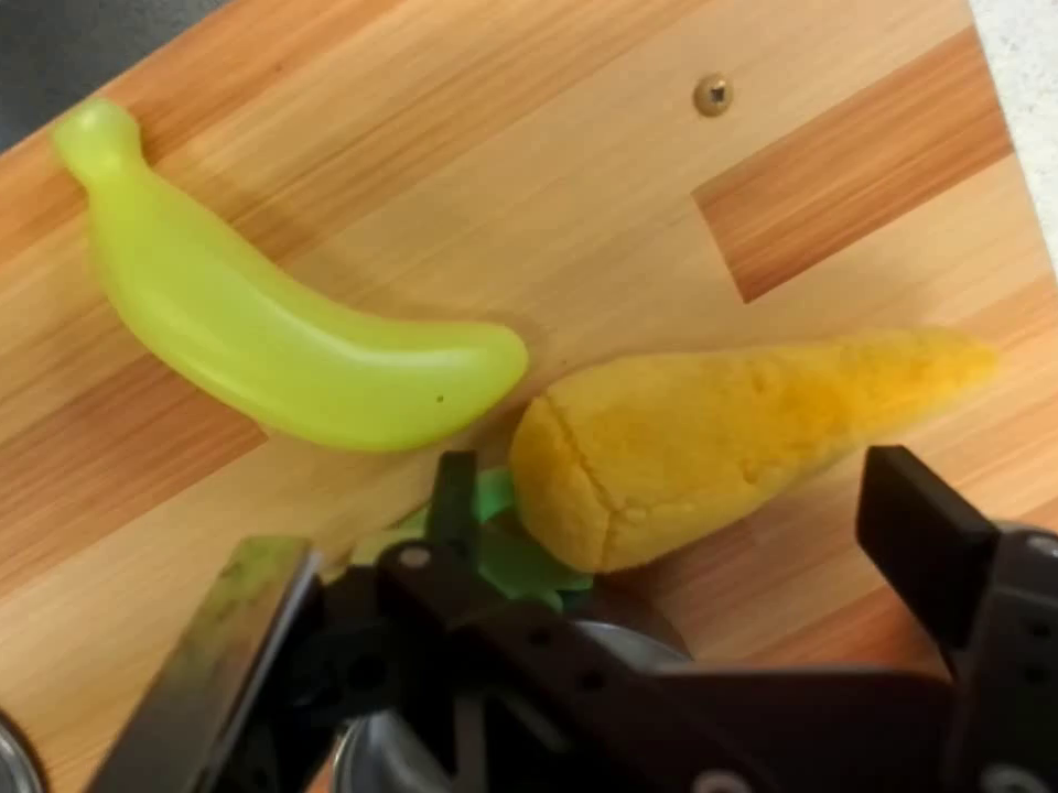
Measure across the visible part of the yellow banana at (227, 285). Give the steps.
Real size ≈ 8.4 cm
Edge pixels: (87, 206), (469, 424)
Size in the image = √((469 - 87)² + (424 - 206)²) = 440 px
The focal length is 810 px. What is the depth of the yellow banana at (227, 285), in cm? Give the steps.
Distance = focal length × real size / size in the image = 810 × 8.4 / 440 = 15.5 cm
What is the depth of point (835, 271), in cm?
18.6
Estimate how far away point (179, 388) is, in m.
0.183
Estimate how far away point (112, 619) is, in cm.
20.4
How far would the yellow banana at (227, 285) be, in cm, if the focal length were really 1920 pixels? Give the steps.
Distance = focal length × real size / size in the image = 1920 × 8.4 / 440 = 36.7 cm
